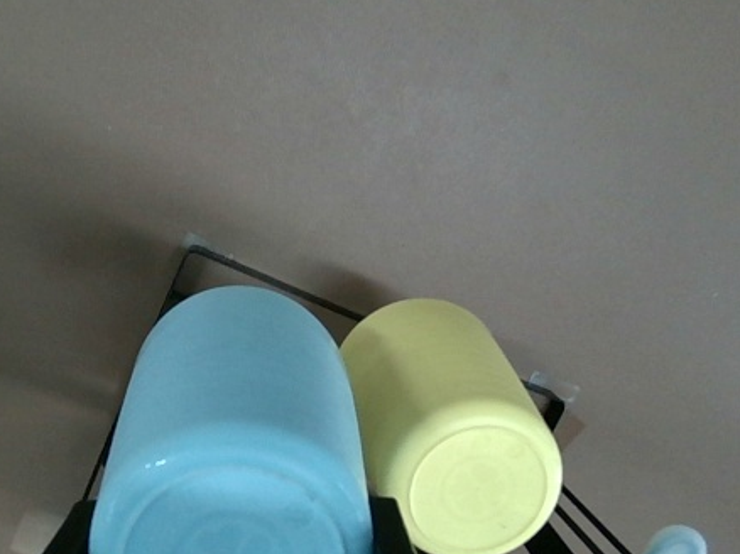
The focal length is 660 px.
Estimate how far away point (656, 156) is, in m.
0.35
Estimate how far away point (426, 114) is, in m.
0.34
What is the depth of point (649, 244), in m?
0.36
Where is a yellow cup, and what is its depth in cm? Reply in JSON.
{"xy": [451, 451], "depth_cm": 19.6}
